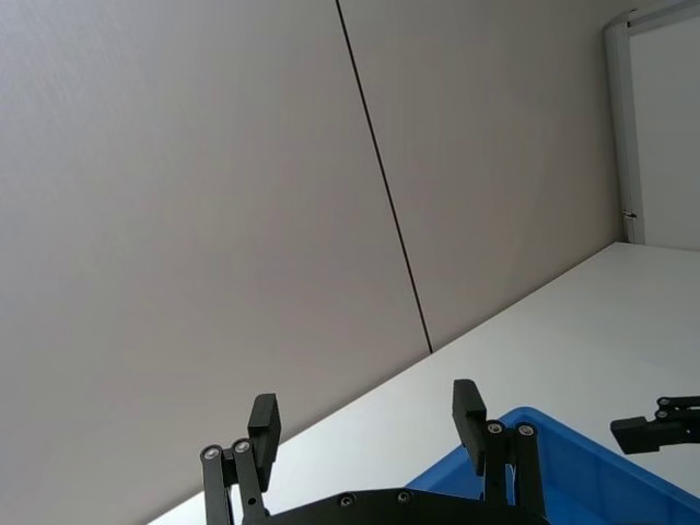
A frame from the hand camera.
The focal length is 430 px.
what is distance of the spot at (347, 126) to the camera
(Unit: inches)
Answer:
Depth: 19.8 inches.
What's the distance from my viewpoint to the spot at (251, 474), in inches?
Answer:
Estimated at 5.7 inches.
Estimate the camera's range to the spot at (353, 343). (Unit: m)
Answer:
Its depth is about 0.546 meters.
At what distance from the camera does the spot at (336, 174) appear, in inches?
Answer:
Estimated at 19.9 inches.
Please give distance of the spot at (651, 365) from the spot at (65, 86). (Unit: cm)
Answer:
About 64.1 centimeters apart.
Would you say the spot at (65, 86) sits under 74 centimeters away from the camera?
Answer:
Yes.
